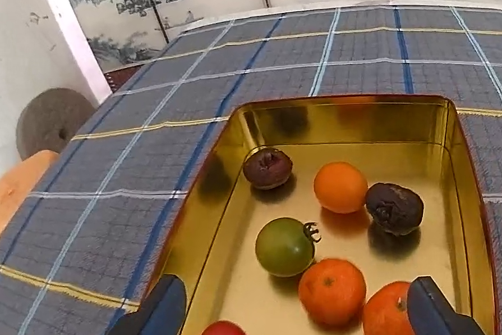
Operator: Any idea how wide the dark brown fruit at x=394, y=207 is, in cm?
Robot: roughly 3.8 cm
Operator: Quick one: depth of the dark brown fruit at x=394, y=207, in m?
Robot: Close to 0.201 m.
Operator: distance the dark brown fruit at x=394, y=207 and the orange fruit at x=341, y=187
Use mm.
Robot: Close to 39 mm.
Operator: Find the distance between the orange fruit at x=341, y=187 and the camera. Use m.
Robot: 0.224 m, roughly.
